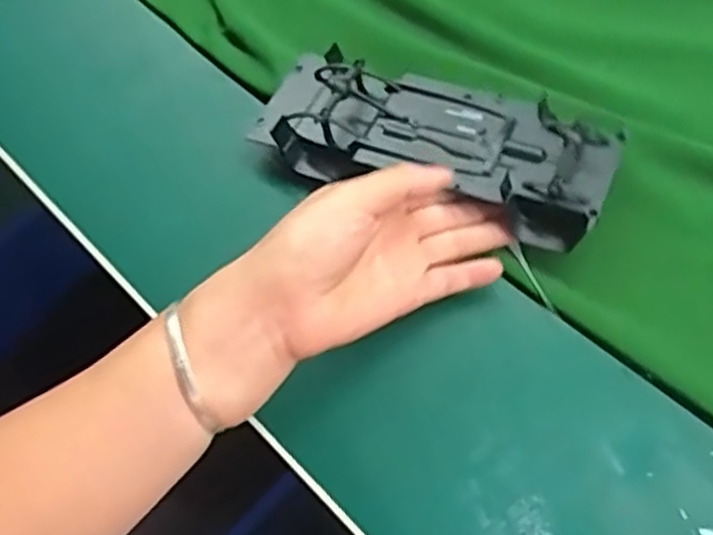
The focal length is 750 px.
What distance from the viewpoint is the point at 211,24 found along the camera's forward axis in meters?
0.493

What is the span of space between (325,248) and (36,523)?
0.523 feet

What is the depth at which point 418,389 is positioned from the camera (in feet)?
1.168

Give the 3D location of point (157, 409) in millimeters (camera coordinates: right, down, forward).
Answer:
(-77, 57, 315)

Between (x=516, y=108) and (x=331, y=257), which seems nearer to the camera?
(x=331, y=257)

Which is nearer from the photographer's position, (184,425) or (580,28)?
(184,425)

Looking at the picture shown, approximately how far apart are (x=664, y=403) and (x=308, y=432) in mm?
167

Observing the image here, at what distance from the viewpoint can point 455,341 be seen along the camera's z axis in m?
0.360

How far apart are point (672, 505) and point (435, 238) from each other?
16.5cm

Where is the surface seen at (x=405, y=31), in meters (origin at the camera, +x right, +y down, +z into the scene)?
(0.033, -0.145, 0.460)

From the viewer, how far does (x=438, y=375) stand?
356mm

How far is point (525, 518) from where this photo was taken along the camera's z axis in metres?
0.326

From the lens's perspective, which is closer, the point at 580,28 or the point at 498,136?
the point at 498,136

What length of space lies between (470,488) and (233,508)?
0.516 m

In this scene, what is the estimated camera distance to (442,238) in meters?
0.371

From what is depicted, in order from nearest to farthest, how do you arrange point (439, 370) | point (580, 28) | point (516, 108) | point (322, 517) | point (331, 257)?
point (331, 257)
point (439, 370)
point (516, 108)
point (580, 28)
point (322, 517)

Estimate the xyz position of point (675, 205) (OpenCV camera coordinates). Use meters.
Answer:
(0.169, -0.032, 0.375)

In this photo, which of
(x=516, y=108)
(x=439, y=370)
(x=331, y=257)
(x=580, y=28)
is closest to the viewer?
(x=331, y=257)

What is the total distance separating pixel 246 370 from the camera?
0.317 m

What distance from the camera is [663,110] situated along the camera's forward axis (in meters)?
0.408

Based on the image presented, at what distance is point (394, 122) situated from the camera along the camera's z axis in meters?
0.401

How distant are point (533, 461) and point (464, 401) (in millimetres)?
42

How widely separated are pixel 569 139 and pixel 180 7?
0.908 feet
